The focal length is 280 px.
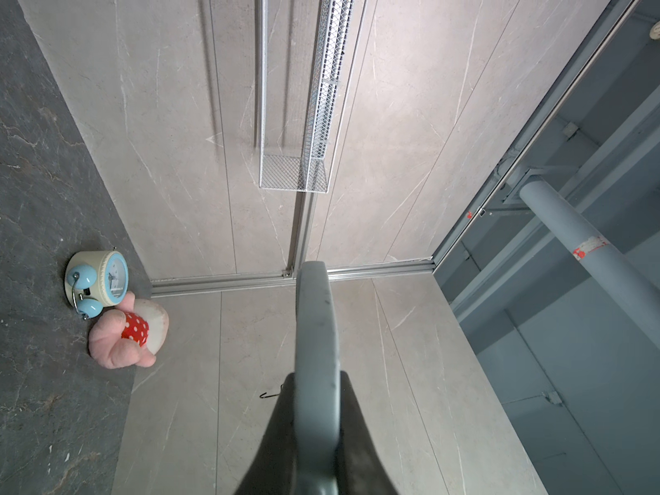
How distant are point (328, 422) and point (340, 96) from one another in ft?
1.816

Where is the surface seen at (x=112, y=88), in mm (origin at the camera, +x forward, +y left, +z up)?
(420, 351, 240)

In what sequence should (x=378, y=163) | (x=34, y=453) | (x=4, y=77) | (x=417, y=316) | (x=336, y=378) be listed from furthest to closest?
(x=417, y=316), (x=378, y=163), (x=34, y=453), (x=4, y=77), (x=336, y=378)

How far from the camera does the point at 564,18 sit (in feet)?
1.686

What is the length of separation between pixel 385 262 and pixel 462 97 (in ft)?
1.801

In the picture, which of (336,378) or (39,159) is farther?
(39,159)

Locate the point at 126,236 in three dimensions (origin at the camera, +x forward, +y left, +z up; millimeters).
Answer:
(592, 450, 22)

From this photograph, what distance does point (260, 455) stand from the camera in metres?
0.062

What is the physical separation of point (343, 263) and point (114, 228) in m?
0.633

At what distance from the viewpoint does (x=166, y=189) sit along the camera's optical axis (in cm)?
57.9

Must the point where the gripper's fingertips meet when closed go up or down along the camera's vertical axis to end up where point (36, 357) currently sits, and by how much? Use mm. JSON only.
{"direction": "down", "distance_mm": 81}

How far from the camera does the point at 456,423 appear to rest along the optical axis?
0.754 meters

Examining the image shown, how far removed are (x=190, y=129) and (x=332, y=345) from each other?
55.1 centimetres

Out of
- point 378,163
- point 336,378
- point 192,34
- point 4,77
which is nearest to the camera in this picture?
point 336,378

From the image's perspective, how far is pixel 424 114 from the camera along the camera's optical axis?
1.937 feet

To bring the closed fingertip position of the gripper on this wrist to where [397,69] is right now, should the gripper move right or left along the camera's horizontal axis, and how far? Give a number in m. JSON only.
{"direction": "right", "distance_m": 0.129}

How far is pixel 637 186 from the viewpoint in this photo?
182.0 centimetres

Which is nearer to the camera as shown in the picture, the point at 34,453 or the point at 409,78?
the point at 34,453

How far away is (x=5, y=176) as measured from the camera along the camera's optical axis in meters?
0.292

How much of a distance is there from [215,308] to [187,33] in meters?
0.643

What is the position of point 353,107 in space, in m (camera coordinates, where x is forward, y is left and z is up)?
(0.545, -0.047, 0.261)

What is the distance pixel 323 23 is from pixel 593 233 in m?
1.912

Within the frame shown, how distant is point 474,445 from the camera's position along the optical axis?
0.730 meters

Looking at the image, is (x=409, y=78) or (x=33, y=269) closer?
(x=33, y=269)

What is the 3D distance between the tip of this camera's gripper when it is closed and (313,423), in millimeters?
30

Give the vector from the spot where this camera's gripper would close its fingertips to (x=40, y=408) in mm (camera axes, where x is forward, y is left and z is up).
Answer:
(244, 358, -142)

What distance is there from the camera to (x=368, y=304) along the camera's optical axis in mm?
928
